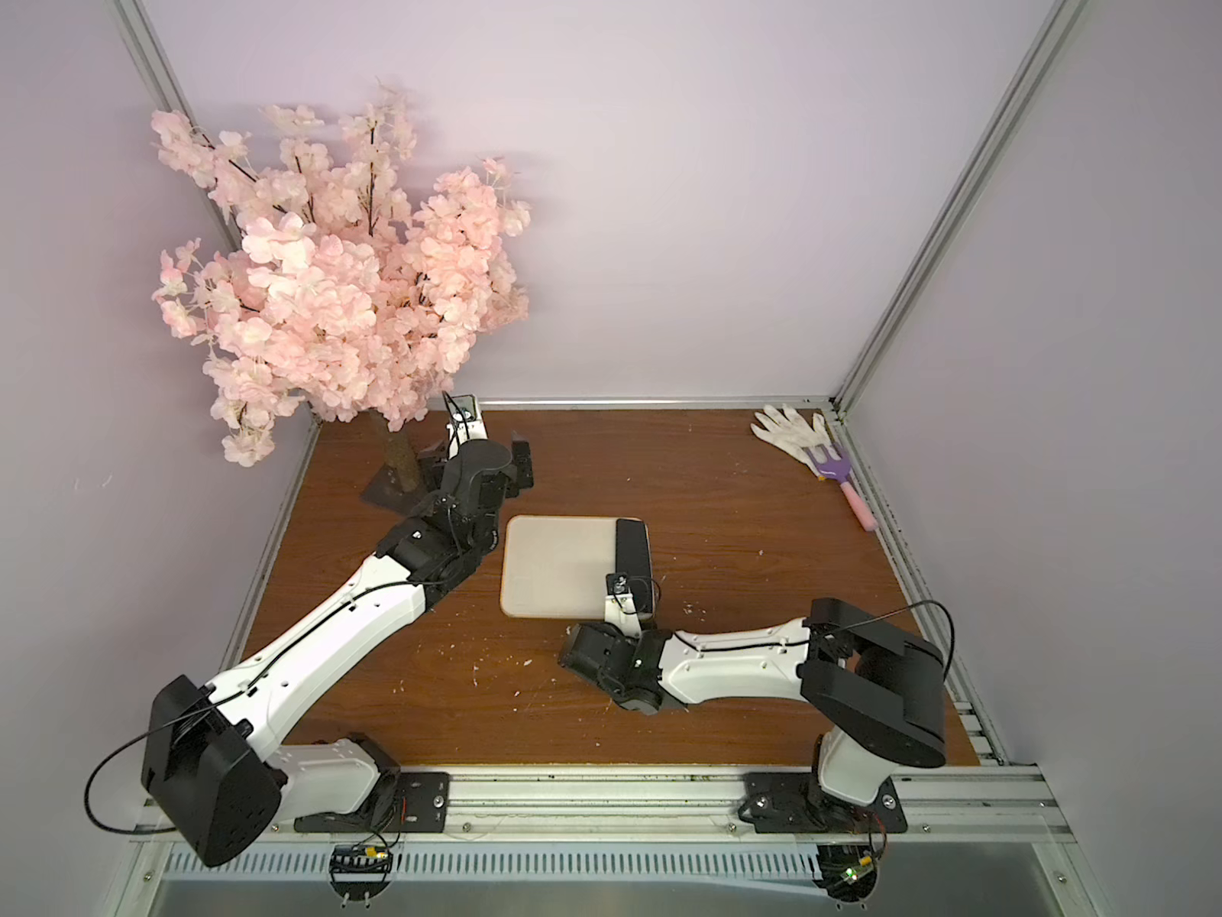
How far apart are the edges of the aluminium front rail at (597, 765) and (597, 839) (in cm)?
8.6
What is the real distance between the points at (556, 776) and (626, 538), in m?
0.400
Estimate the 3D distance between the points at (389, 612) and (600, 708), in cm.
46.4
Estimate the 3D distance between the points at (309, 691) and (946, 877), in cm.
81.9
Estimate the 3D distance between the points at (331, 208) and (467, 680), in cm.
71.5
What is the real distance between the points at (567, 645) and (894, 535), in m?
0.759
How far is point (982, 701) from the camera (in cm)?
87.6
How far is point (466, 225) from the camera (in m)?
0.712
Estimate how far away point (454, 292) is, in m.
0.737
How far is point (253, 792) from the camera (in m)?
0.417
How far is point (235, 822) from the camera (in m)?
0.416
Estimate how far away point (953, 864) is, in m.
0.706
